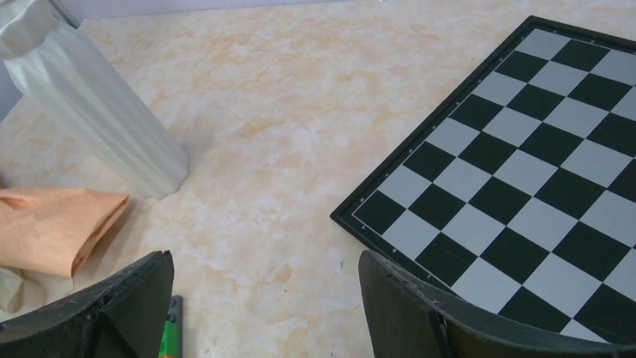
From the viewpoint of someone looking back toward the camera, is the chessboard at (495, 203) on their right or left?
left
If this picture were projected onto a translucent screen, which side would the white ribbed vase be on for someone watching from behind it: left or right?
right
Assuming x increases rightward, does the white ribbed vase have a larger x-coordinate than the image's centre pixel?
no
